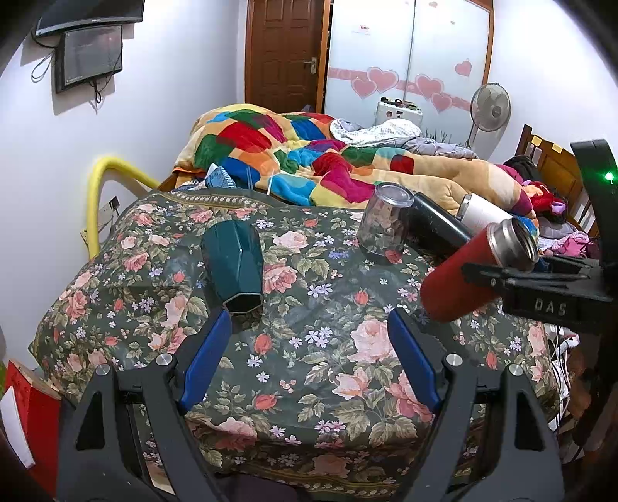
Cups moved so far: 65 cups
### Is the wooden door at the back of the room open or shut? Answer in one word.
Shut

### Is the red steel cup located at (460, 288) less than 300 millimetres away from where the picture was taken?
yes

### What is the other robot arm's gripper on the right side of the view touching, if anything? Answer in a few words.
A red cylindrical container

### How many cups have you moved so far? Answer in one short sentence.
I have moved 65 cups so far.

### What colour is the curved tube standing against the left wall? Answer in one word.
Yellow

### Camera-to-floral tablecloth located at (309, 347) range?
228 millimetres

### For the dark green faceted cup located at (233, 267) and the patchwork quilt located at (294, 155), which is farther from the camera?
the patchwork quilt

